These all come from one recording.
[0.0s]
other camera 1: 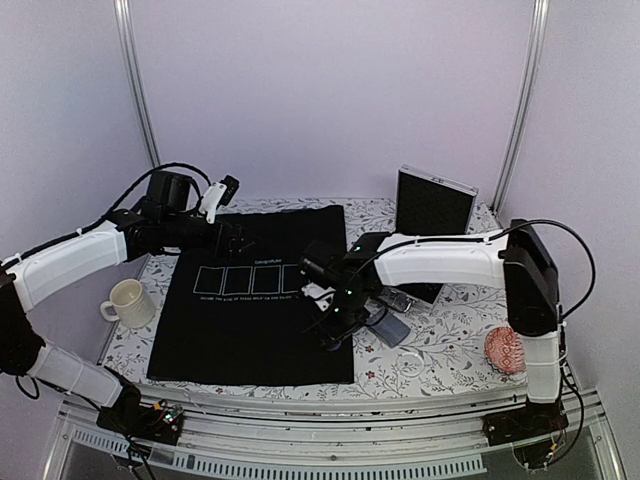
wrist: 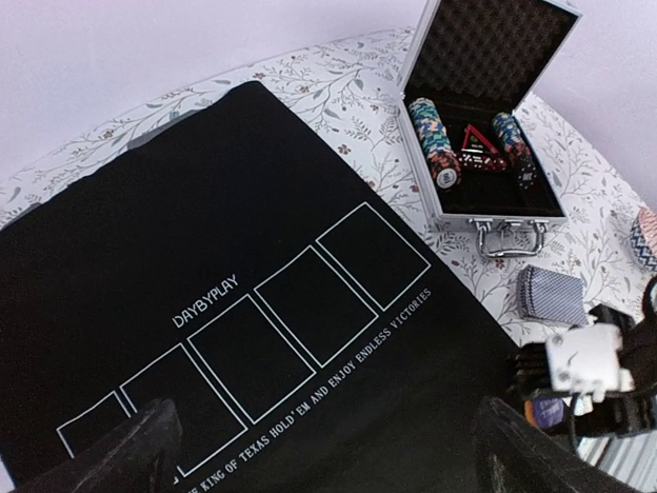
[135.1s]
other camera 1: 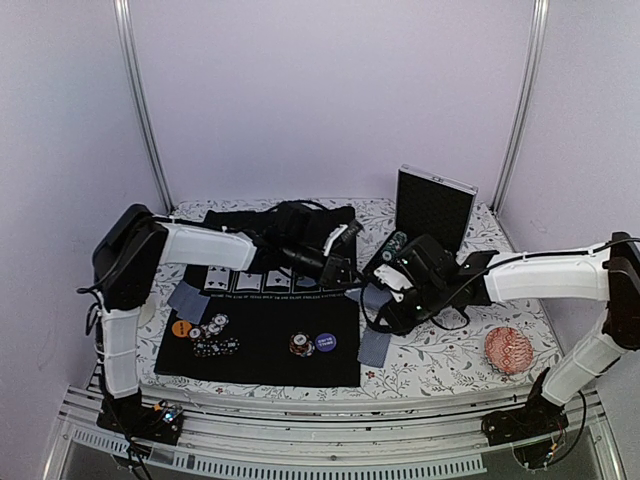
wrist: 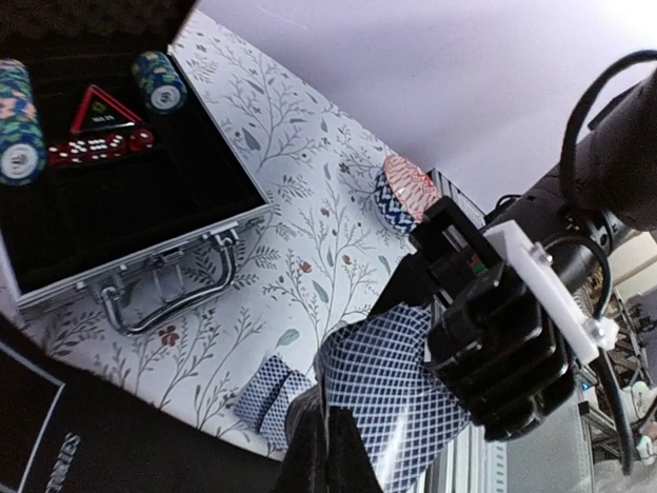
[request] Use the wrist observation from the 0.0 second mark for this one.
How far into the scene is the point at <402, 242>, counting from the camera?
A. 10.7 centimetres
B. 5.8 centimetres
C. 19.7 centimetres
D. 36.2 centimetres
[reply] D
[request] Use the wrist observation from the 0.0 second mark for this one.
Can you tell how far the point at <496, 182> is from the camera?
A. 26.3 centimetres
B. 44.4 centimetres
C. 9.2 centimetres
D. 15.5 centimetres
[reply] B
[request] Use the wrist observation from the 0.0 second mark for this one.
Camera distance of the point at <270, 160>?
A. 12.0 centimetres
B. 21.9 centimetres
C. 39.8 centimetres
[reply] C
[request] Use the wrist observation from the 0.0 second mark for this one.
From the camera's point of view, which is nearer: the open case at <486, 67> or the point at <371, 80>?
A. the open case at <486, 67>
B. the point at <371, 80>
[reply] A
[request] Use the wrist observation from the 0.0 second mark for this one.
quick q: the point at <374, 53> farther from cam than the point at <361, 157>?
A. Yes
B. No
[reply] A
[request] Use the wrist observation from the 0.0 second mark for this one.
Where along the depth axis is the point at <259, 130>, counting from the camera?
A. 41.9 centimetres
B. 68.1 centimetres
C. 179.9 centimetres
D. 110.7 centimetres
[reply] A
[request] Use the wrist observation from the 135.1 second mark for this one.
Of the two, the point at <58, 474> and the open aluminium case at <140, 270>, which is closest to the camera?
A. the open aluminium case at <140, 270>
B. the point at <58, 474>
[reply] B
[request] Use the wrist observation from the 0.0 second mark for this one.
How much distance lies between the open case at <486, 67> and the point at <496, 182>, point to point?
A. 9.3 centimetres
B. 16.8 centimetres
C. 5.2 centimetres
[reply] B
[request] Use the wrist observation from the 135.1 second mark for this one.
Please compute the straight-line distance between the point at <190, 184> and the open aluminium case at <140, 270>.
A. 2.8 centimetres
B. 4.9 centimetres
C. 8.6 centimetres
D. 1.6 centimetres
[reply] C
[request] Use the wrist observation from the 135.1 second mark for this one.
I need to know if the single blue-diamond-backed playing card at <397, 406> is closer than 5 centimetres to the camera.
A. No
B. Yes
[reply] A
